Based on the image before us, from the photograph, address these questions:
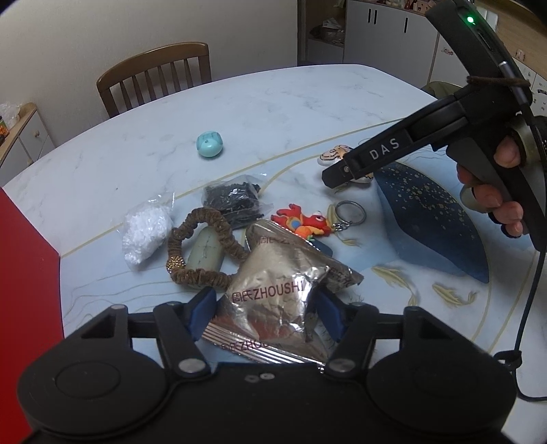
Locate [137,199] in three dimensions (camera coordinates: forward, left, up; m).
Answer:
(0.246, 0.140, 0.035)

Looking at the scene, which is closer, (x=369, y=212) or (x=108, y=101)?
(x=369, y=212)

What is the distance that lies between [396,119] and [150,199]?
0.37 meters

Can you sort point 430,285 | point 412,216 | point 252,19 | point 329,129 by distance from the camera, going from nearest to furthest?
point 430,285 → point 412,216 → point 329,129 → point 252,19

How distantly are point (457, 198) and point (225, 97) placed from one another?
38.2 cm

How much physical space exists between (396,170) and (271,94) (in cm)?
25.2

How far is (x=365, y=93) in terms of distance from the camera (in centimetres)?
40.0

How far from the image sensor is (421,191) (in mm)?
242

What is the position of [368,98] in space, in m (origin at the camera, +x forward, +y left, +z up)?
(0.387, -0.180, 0.242)

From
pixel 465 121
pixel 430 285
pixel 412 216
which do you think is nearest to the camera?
pixel 465 121

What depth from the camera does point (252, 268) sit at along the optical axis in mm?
154

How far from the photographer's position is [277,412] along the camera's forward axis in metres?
0.04

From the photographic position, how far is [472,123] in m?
0.10

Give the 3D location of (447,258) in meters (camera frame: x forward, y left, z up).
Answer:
(0.191, -0.164, -0.023)

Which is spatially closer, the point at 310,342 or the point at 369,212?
the point at 310,342

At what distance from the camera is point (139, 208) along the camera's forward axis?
22.8 cm

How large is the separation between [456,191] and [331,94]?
0.876ft

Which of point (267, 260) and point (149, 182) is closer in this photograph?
point (267, 260)

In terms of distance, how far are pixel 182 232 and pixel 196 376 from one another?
14.7cm

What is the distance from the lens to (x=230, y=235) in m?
0.19

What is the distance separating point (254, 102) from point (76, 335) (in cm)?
39.3

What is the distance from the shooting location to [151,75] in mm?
786

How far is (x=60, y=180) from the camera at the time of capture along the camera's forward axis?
0.933ft
